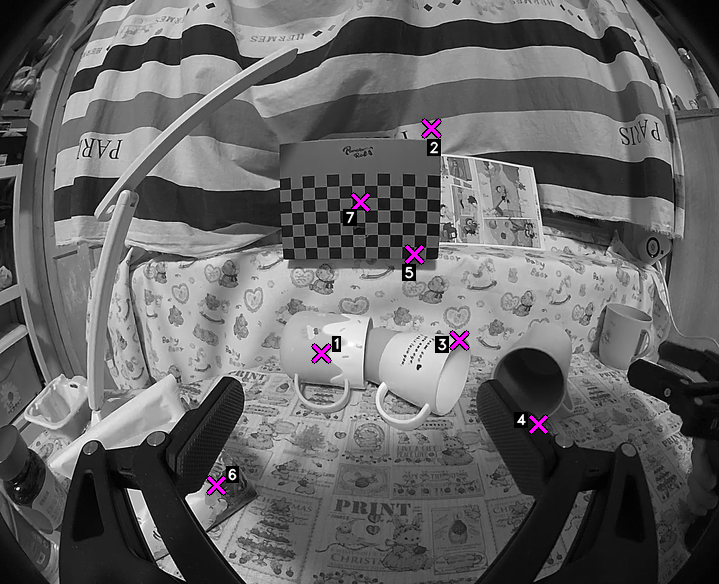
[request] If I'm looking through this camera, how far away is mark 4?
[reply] Roughly 6.8 centimeters
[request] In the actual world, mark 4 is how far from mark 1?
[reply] Roughly 22.1 centimeters
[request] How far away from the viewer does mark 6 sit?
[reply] Roughly 12.4 centimeters
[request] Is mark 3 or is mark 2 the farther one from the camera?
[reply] Mark 2
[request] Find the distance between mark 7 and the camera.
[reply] Roughly 27.1 centimeters
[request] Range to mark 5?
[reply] Roughly 28.8 centimeters
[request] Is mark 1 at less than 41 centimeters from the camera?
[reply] Yes
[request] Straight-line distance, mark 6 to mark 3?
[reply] Roughly 22.7 centimeters
